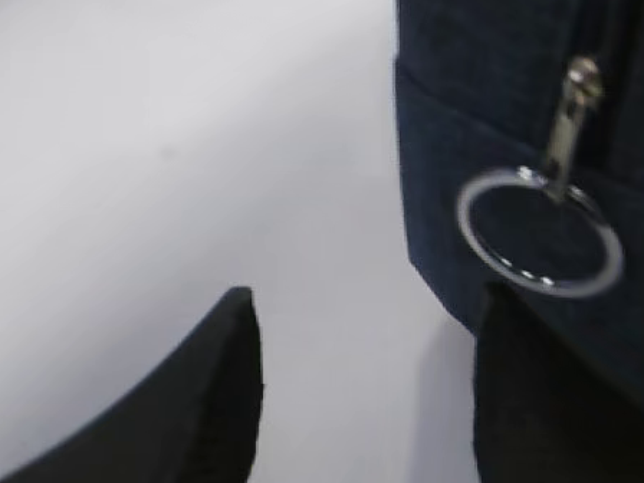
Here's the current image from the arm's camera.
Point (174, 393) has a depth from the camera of 3.5 in.
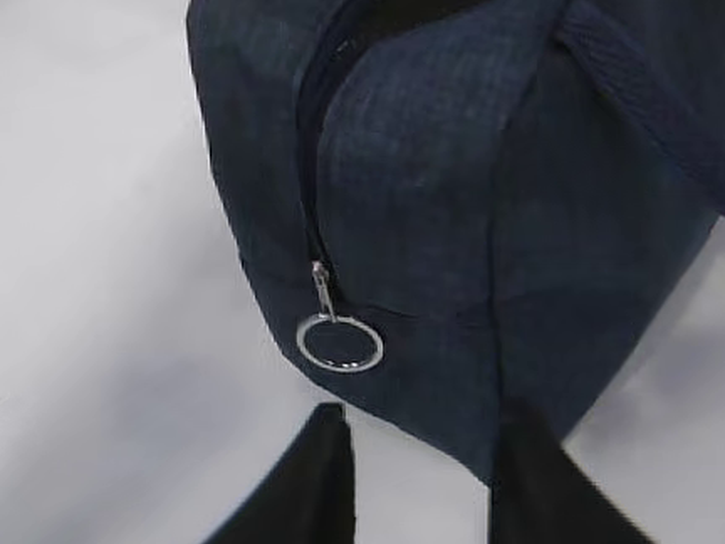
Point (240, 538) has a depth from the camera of 3.4 in.
